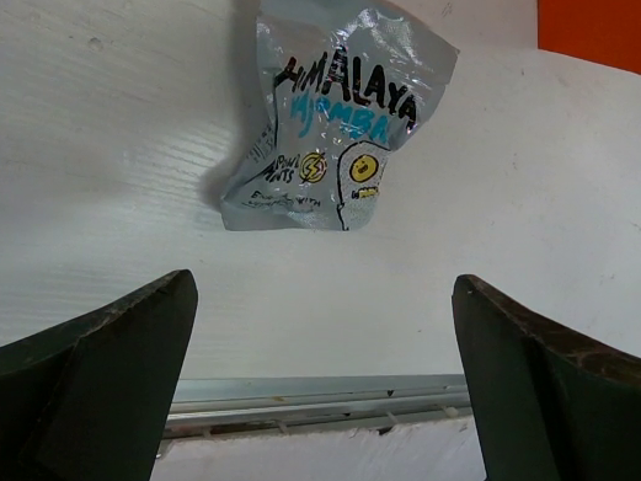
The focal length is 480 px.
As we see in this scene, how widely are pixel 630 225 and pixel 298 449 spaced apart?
0.324 meters

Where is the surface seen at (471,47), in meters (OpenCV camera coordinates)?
(0.072, -0.092, 0.223)

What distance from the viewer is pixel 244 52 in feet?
0.570

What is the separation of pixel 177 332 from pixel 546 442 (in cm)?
9.7

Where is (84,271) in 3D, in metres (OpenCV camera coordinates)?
(-0.088, 0.011, 0.184)

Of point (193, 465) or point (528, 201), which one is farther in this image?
point (528, 201)

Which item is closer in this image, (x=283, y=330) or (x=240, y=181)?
(x=240, y=181)

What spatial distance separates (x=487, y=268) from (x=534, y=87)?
119 millimetres

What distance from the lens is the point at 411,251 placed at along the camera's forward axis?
27.1 cm

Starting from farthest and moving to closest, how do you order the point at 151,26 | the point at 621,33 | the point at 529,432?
1. the point at 621,33
2. the point at 151,26
3. the point at 529,432

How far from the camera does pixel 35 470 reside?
0.250 feet

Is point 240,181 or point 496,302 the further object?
point 240,181

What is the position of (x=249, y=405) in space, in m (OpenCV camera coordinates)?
(-0.040, 0.092, 0.274)

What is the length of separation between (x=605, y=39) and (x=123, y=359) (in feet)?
0.756

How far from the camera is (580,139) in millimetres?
301

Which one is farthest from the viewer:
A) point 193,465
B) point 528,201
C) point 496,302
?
point 528,201

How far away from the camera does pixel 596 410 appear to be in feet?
0.213

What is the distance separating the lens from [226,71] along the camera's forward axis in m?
0.174

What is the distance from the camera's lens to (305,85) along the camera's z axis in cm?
17.3

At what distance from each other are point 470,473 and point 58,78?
474 mm

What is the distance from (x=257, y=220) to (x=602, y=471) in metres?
0.154

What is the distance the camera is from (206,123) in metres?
0.180

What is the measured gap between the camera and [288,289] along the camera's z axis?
9.41 inches
